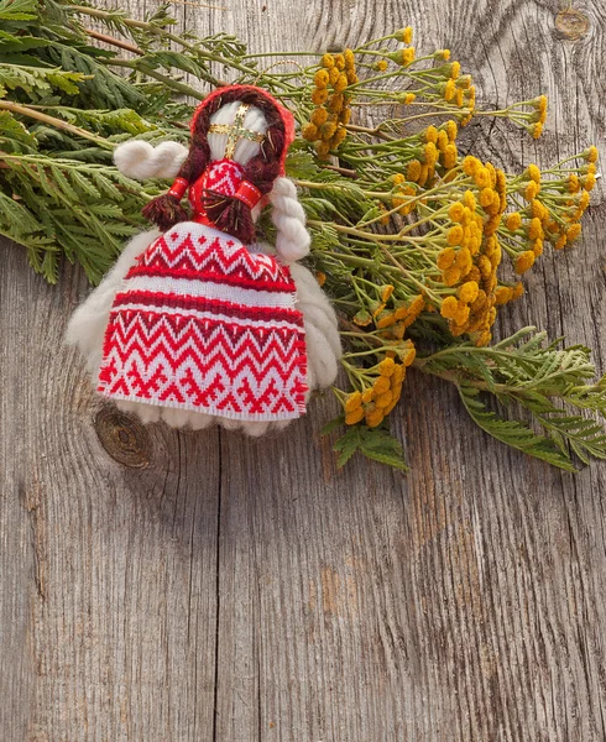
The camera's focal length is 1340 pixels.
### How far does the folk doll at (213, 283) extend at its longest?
0.146 m

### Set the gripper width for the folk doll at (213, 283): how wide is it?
0.092 m

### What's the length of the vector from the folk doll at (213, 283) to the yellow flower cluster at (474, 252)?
0.110 m

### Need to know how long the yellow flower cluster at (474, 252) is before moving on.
0.075 m

